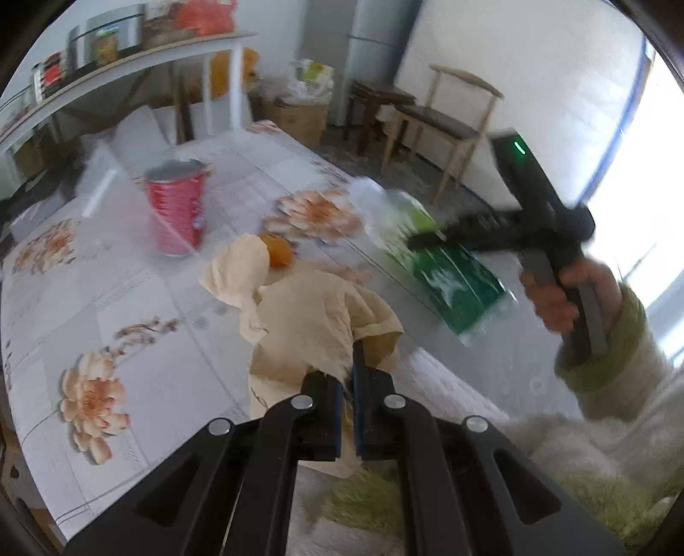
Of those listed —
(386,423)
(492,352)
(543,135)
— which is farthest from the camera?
(543,135)

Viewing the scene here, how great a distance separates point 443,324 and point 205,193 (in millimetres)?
364

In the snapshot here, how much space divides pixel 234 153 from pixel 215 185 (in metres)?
0.117

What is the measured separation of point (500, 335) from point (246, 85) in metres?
1.966

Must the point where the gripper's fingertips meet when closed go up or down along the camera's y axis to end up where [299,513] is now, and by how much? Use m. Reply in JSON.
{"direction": "down", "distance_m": 0.130}

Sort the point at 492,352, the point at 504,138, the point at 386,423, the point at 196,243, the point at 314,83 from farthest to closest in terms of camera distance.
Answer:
the point at 314,83
the point at 492,352
the point at 196,243
the point at 504,138
the point at 386,423

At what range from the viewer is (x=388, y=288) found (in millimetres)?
276

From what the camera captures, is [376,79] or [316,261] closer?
[316,261]

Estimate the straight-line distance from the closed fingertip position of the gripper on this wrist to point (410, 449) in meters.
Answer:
0.073

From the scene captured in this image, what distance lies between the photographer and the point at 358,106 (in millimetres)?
1398

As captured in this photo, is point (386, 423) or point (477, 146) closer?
point (386, 423)

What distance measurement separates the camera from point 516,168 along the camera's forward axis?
0.549 feet

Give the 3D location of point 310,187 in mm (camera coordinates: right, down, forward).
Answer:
(-46, -149, 367)

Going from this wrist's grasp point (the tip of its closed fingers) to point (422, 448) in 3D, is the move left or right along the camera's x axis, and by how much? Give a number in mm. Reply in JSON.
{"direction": "right", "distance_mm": 22}

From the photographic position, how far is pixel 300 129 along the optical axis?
52.88 inches

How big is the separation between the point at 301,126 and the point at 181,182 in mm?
1422

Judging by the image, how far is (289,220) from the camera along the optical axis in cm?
31.8

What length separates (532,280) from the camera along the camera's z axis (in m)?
0.202

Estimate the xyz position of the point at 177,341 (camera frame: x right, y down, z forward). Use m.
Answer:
(-0.150, 0.048, 0.203)

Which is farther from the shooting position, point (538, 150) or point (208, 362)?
point (538, 150)

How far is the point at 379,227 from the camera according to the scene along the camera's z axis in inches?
10.94

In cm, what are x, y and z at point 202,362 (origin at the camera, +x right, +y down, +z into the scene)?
(-12.0, 6.3, 19.8)

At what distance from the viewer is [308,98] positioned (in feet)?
4.102

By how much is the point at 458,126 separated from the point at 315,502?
1.460 meters

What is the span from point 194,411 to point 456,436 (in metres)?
0.193

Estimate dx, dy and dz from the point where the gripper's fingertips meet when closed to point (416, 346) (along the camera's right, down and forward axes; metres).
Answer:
(0.072, 0.020, 0.110)

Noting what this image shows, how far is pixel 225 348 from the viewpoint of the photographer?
0.688ft
